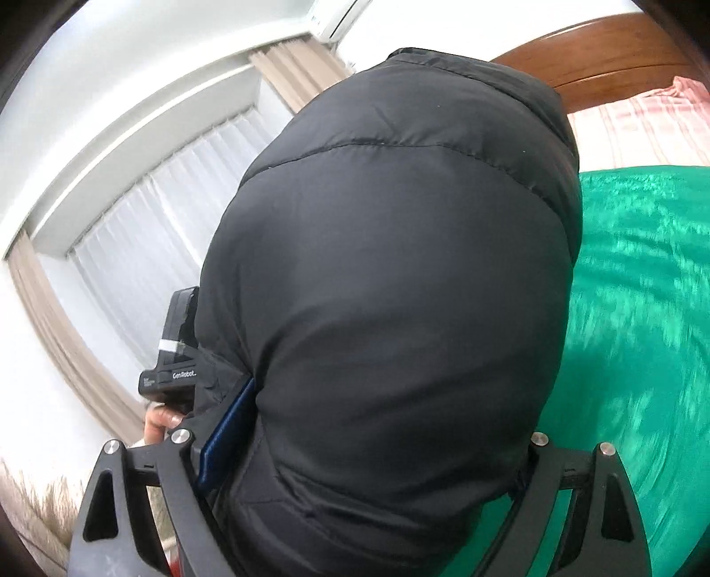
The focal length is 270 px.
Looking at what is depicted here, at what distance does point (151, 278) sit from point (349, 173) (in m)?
2.56

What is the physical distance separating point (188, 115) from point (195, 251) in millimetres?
1187

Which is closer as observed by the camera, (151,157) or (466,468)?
(466,468)

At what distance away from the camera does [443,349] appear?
5.9 cm

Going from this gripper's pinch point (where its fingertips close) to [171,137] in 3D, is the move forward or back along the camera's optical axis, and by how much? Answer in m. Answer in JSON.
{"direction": "forward", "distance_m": 1.415}

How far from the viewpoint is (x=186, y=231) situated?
1953 millimetres

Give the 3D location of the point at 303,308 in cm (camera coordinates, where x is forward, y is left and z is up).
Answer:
(6.9, 1.4, -0.1)

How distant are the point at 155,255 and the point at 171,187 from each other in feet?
2.00

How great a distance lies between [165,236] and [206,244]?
1.297 ft

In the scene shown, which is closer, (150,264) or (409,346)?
(409,346)

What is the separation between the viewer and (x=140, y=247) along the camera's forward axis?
1775mm

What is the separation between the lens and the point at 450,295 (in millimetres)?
60

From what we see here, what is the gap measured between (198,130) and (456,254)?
8.790 feet

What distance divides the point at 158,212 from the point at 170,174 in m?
0.36

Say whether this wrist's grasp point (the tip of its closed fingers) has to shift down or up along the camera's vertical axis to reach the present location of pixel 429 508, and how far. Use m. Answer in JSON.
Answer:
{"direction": "down", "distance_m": 0.019}

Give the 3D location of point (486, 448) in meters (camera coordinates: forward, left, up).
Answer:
(0.060, -0.034, -0.038)

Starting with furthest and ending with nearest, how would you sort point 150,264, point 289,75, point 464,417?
1. point 150,264
2. point 289,75
3. point 464,417

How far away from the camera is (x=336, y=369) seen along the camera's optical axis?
67mm

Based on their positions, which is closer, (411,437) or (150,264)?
(411,437)

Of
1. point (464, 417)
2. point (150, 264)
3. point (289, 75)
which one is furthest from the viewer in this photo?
point (150, 264)

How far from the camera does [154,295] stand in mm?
1908

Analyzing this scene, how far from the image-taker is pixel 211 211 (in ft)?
6.64

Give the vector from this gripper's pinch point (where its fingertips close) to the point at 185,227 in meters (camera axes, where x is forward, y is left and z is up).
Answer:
(1.812, 1.496, 0.709)

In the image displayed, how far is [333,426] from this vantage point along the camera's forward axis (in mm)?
66

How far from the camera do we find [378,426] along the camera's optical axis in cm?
6.2

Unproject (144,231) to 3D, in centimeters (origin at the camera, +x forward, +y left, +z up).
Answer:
(176.2, 185.5, 64.2)

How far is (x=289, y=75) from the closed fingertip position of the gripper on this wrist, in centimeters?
212.1
